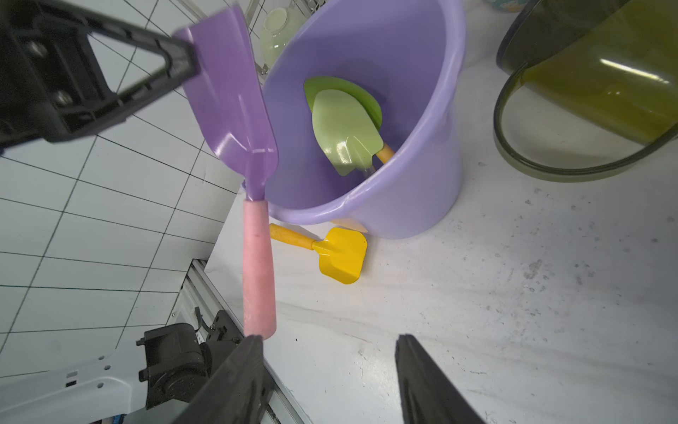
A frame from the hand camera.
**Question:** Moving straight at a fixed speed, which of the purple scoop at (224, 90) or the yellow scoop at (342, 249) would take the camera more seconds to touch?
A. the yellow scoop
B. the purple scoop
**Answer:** A

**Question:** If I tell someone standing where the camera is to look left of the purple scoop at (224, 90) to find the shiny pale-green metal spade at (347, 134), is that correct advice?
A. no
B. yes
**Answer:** A

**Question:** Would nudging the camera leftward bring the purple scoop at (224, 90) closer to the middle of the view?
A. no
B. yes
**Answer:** B

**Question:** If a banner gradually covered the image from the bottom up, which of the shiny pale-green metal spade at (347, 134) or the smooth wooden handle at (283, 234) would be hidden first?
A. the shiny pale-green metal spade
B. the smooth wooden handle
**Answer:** B

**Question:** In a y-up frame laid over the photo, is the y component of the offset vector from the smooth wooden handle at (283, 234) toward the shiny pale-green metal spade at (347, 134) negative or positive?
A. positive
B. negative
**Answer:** A

